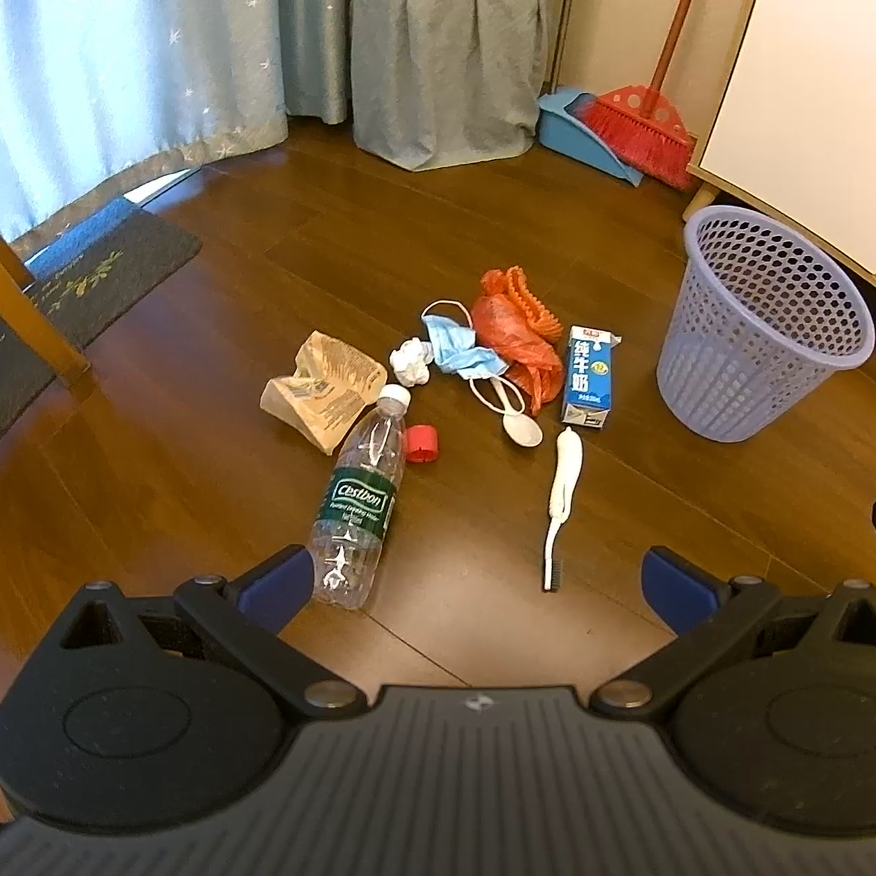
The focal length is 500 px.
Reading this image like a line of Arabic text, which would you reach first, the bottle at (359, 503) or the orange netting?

the orange netting

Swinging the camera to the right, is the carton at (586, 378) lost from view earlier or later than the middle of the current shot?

later

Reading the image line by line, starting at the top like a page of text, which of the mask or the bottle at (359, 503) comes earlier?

the mask

